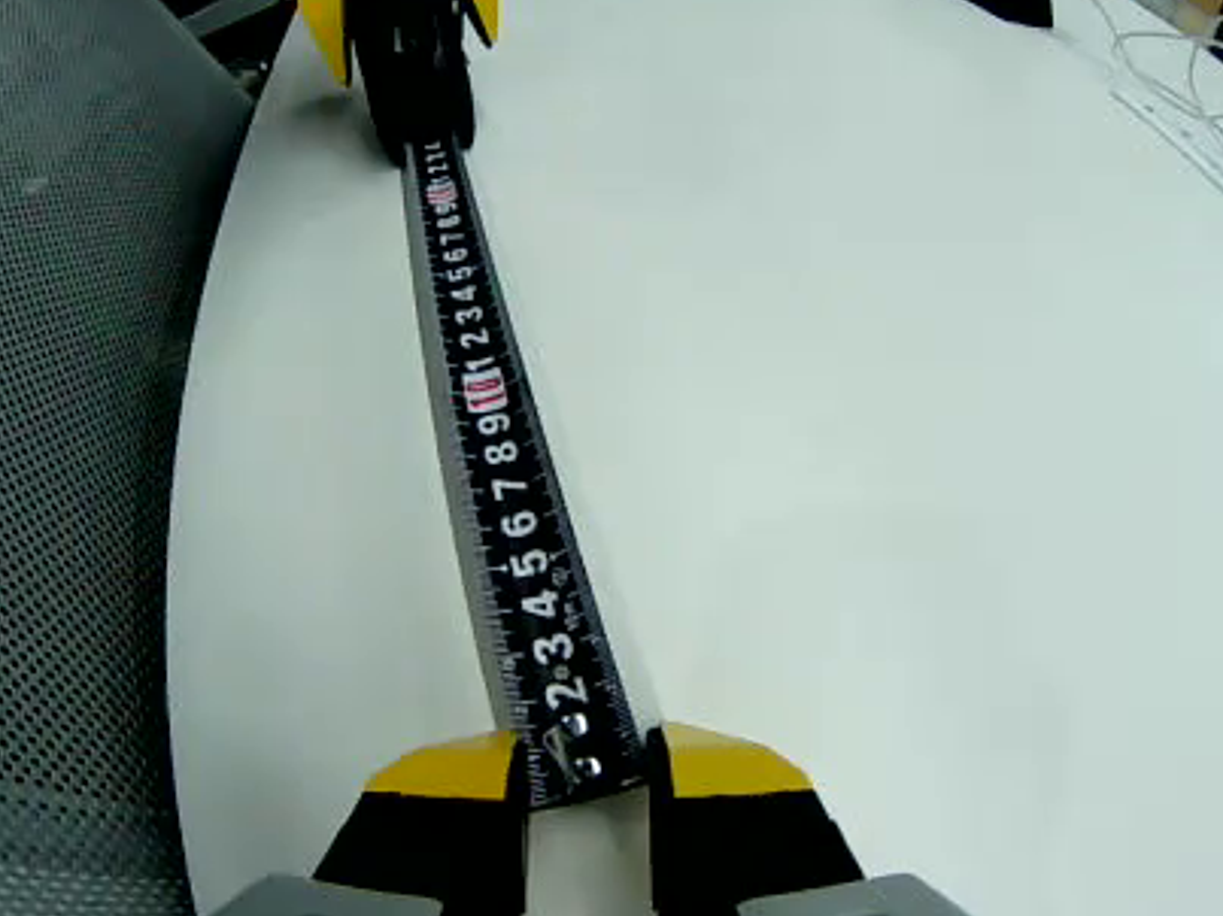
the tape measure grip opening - 2.7 centimeters
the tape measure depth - 13.5 centimeters
